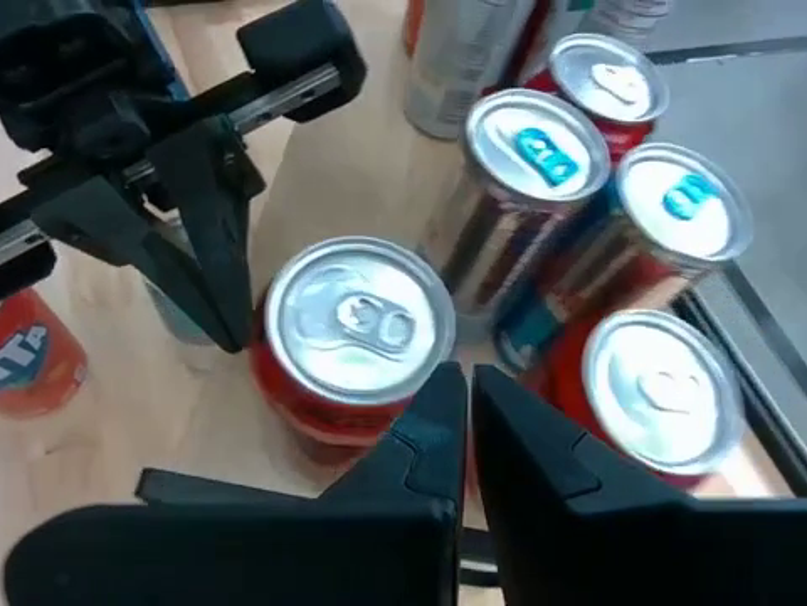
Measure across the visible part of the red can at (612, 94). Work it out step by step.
True span: about 5.6 cm
Edge pixels: (555, 46), (653, 129)
Apparent span = sqrt((653 - 555)^2 + (129 - 46)^2) = 128 px
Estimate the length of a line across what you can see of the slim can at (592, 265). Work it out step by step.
True span: about 12.7 cm
Edge pixels: (496, 331), (725, 176)
Apparent span = sqrt((725 - 496)^2 + (331 - 176)^2) = 277 px
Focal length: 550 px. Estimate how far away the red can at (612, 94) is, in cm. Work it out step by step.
Depth = focal length * true span / apparent span = 550 * 5.6 / 128 = 24.1 cm
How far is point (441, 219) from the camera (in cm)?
22.1
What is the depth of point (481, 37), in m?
0.294
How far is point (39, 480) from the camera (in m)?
0.352
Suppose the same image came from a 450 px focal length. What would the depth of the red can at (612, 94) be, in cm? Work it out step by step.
Depth = focal length * true span / apparent span = 450 * 5.6 / 128 = 19.7 cm
